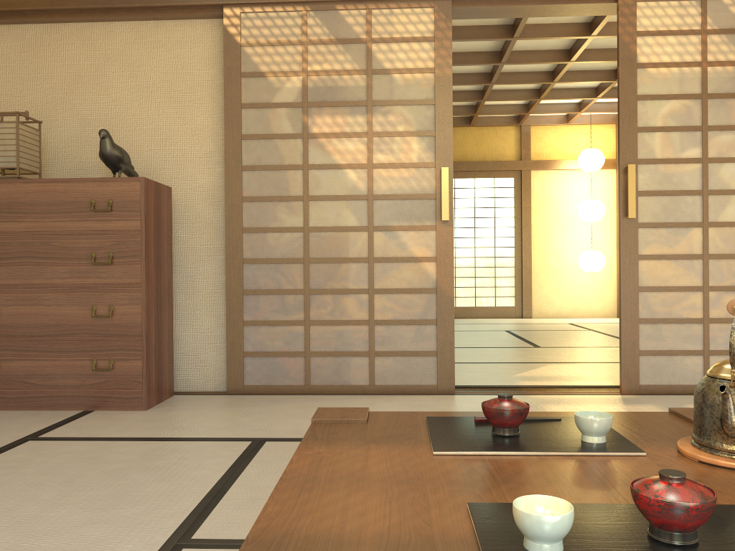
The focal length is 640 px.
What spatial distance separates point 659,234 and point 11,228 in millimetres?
3494

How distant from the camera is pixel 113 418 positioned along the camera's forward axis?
10.1 feet

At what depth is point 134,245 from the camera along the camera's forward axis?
324cm

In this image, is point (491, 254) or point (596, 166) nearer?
point (596, 166)

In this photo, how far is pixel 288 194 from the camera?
3690 mm

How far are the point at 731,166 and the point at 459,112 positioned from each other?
5.63m

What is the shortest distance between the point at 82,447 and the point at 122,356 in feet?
2.45

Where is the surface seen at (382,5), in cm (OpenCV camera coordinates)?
(8, -155, 365)

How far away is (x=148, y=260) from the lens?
10.8 ft

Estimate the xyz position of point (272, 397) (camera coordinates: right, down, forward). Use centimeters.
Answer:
(-53, 68, 357)

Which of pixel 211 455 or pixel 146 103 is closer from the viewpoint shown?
pixel 211 455

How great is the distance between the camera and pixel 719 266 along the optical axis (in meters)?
3.58

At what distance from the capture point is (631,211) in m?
3.54

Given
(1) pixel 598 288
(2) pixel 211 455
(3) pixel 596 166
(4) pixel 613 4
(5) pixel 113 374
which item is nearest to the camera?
(2) pixel 211 455

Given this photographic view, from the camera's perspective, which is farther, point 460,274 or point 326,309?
point 460,274

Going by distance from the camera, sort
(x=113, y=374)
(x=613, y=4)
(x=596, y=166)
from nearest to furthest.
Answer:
(x=113, y=374) → (x=613, y=4) → (x=596, y=166)

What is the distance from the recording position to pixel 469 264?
9.63m

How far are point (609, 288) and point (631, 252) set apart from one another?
20.7 feet

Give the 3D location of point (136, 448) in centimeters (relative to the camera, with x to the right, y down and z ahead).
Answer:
(-92, 69, 253)

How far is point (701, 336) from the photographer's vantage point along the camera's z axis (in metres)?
3.58

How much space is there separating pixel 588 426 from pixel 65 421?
8.51 ft

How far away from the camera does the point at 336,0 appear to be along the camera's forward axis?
3645 mm

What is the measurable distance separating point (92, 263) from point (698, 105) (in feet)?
11.1
